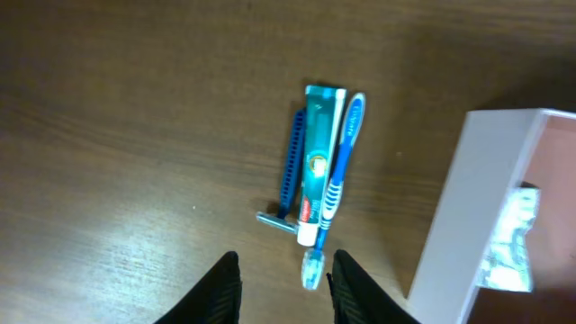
[request] Vertical offset of the teal toothpaste tube located at [325, 98] w.r.t. gripper axis, end-effector frame.
[reply] up: 0.9 centimeters
[request] How far ahead along the tool axis is the blue toothbrush located at [312, 264] from the TCP?
[reply] around 13.7 centimeters
[request] What is the projected distance from the fingertips to the teal toothpaste tube located at [325, 98] along the approach direction?
[reply] around 18.9 centimeters
[request] how much left or right till im lined up with the blue toothbrush located at [312, 264]
[reply] right: 2.3 centimeters
